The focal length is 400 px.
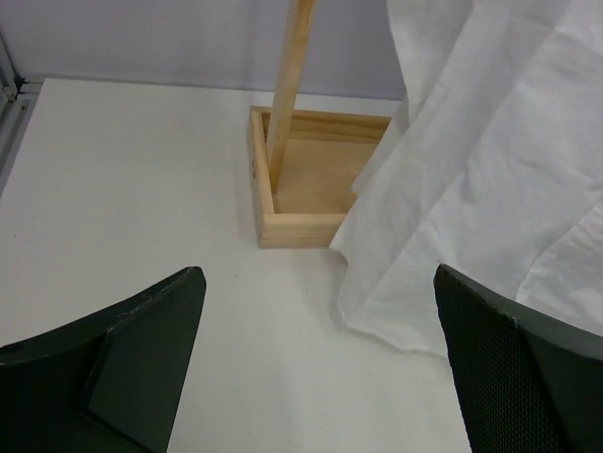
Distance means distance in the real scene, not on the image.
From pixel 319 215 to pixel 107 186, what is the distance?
0.920ft

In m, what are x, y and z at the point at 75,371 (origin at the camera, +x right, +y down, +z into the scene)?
(-0.042, 0.027, 0.074)

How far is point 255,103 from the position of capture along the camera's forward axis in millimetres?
707

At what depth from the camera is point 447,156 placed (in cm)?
32.7

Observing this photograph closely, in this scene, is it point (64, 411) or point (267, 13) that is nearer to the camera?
point (64, 411)

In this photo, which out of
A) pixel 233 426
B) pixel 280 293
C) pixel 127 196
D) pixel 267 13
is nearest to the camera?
pixel 233 426

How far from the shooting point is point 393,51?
76.0cm

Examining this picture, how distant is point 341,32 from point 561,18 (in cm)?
51.1

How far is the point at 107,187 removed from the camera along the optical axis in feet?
1.709

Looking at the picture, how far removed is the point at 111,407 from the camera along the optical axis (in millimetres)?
87

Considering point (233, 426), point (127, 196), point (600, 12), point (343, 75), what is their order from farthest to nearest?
point (343, 75)
point (127, 196)
point (233, 426)
point (600, 12)

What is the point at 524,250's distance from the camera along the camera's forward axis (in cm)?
33.1

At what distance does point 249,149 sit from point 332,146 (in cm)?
13.9

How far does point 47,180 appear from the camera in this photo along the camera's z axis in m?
0.511

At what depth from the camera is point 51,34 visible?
2.059 feet

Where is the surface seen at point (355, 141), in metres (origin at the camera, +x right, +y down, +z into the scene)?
(0.094, -0.147, 0.679)

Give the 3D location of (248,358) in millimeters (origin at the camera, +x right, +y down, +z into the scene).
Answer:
(-55, 136, 409)

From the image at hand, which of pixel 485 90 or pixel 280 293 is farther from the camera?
pixel 280 293

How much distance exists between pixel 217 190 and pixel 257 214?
0.264ft

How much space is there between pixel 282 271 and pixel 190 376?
0.525 feet

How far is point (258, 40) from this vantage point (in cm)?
69.6

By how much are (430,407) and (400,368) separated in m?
0.049

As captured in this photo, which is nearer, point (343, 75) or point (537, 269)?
point (537, 269)
